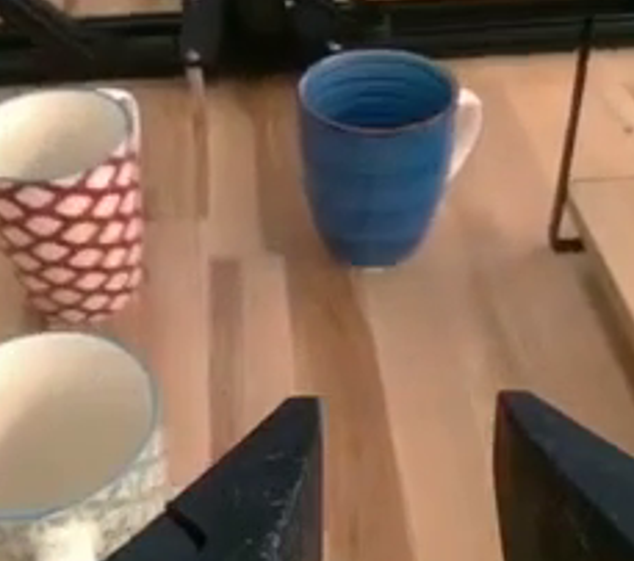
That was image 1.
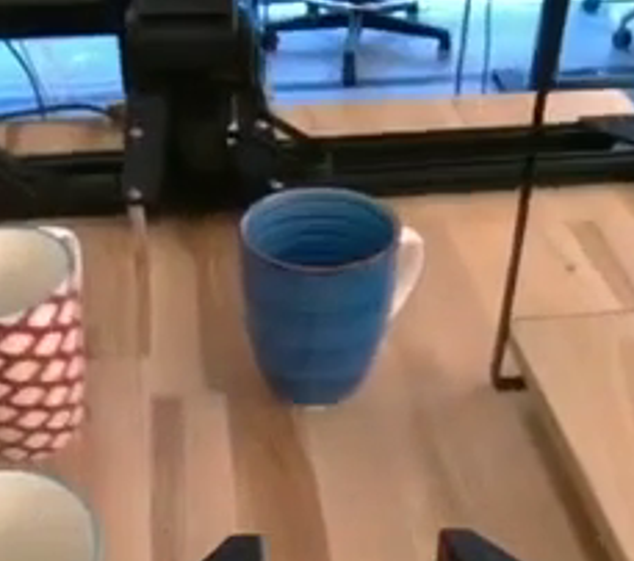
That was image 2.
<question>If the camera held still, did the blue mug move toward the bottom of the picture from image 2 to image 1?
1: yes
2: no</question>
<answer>2</answer>
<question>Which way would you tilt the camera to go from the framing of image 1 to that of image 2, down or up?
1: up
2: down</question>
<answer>1</answer>
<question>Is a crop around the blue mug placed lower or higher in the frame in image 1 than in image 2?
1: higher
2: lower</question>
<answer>1</answer>
